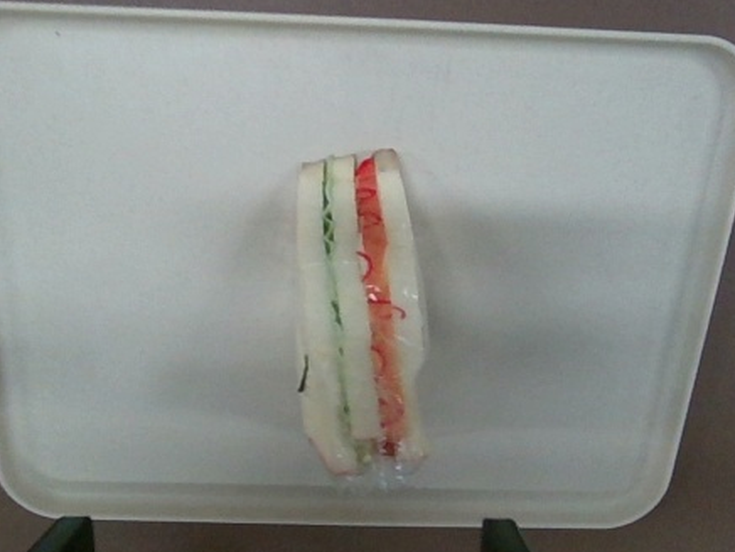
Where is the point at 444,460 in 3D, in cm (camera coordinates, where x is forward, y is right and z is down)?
(36.8, 4.3, 10.5)

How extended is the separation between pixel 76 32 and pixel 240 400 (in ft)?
0.64

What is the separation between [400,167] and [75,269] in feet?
0.56

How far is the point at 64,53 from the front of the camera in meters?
0.30

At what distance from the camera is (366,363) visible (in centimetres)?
28.0

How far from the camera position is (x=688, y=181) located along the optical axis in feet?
1.08

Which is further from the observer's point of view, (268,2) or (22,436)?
(22,436)

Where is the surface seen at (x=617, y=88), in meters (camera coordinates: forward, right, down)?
(0.316, 0.117, -0.087)

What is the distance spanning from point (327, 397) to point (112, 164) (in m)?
0.15

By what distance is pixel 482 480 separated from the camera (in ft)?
1.22

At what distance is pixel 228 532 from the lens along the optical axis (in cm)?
37.5

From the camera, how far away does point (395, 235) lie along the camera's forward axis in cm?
29.6

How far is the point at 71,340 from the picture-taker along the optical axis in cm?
33.6

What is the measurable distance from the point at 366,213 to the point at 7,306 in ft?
0.63

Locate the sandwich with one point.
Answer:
(363, 316)

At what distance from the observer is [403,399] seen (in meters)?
0.28

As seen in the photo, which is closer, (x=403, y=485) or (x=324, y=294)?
(x=324, y=294)

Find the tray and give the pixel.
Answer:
(103, 139)
